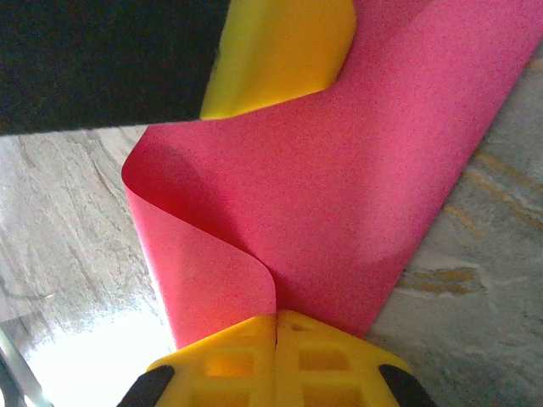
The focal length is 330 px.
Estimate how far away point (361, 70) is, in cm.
7.1
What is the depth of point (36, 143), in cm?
19.4
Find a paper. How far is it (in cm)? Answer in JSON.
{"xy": [316, 192], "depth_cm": 8.2}
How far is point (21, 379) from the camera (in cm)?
27.6
